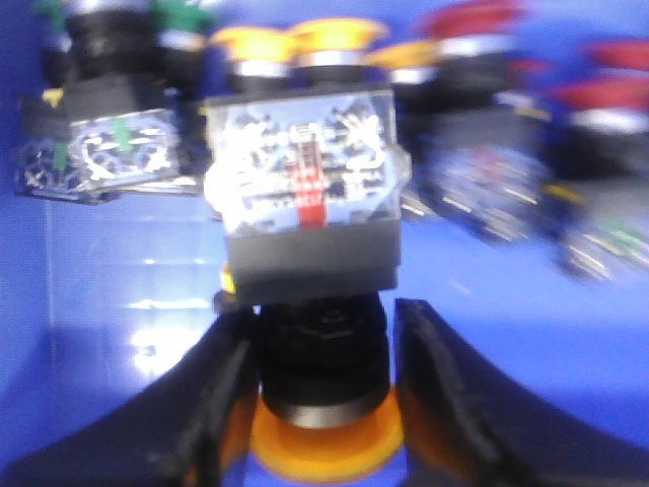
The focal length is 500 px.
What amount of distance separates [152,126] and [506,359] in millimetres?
196

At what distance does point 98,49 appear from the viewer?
0.563 ft

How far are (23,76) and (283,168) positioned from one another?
0.172m

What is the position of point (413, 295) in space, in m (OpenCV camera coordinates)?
(0.043, 0.037, 0.244)

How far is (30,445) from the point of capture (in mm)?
223

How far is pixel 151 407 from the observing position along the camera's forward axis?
7.3 cm

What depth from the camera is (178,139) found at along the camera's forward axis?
0.588 feet

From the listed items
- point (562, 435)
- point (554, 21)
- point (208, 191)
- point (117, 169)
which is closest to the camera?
point (562, 435)

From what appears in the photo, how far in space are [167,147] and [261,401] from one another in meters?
0.099

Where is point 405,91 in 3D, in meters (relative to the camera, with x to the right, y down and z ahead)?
(0.033, -0.053, 0.207)

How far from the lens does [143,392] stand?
3.13 inches

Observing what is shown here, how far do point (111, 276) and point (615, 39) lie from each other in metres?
0.260

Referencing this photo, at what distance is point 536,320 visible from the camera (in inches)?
9.71

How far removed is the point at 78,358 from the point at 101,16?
0.157 m

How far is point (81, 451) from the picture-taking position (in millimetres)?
60

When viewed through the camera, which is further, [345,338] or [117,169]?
[117,169]

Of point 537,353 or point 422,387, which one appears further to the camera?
point 537,353

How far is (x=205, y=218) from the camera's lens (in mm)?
236

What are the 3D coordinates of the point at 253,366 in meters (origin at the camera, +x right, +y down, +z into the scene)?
(-0.016, 0.032, 0.108)

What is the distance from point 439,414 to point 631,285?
0.207 m

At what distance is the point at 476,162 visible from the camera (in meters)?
0.182

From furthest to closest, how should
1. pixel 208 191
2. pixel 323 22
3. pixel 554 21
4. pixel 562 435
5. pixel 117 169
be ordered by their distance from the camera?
1. pixel 554 21
2. pixel 323 22
3. pixel 117 169
4. pixel 208 191
5. pixel 562 435

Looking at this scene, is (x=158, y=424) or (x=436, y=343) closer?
(x=158, y=424)
